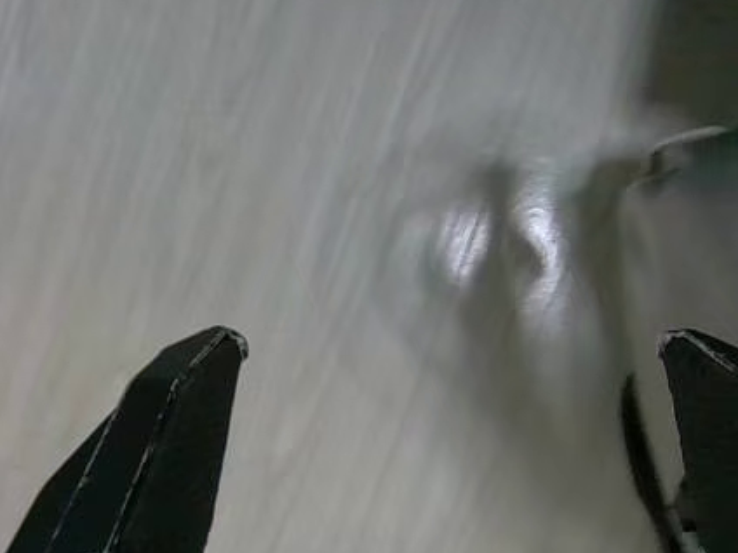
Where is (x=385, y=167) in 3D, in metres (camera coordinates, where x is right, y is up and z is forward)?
(0.012, 0.075, 0.490)

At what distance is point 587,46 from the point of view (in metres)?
0.455

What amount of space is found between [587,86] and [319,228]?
0.206 metres

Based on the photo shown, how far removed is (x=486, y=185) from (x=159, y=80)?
0.257 m

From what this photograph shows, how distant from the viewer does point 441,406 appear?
49.7 centimetres

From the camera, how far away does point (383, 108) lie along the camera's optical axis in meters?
0.488

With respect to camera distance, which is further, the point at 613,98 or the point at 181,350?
the point at 613,98

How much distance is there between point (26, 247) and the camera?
1.879 ft

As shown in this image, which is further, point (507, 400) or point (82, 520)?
point (507, 400)

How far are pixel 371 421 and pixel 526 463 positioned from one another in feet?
0.369

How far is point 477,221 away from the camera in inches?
19.14

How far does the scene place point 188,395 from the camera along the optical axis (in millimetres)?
85

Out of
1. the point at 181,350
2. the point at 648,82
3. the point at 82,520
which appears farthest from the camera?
the point at 648,82

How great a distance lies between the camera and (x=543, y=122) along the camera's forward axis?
46.2 centimetres

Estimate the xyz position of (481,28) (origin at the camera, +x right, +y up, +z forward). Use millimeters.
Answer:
(76, 167, 472)

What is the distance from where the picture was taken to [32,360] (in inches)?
22.51

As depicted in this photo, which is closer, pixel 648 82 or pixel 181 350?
pixel 181 350

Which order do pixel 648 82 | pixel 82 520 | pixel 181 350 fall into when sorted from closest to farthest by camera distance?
pixel 82 520 < pixel 181 350 < pixel 648 82

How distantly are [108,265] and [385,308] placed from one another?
22.0 centimetres

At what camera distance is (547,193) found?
0.471 metres

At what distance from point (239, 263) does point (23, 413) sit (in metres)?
0.220

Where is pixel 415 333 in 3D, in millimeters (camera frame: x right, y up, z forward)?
(33, -40, 499)

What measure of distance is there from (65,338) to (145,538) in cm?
53.7
